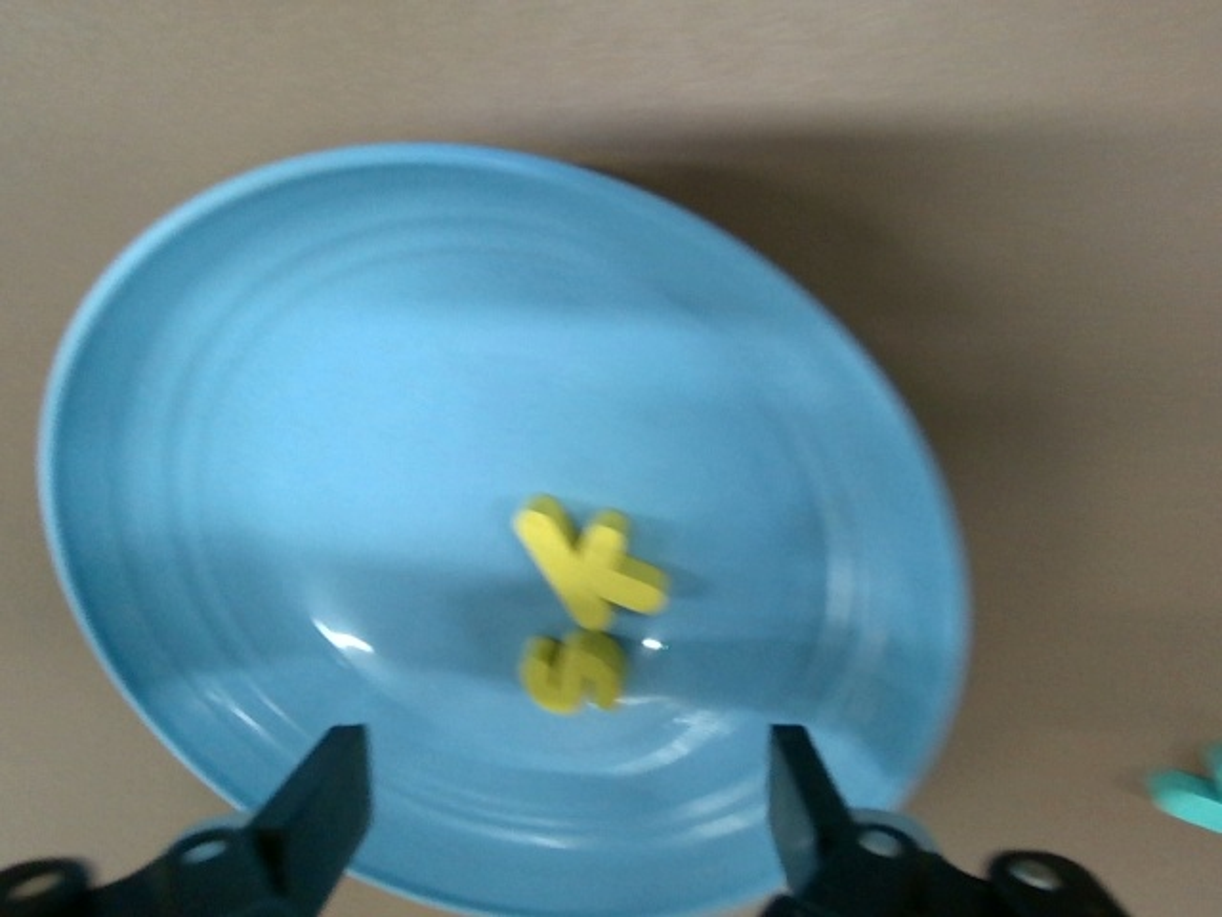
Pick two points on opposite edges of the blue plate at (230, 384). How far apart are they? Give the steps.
True size ≈ 18.7 cm
Edges: (91, 293), (921, 776)
Apparent size = √((921 - 91)² + (776 - 293)²) = 960 px
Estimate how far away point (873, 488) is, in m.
0.139
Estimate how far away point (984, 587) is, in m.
0.165
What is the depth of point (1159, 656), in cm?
16.6
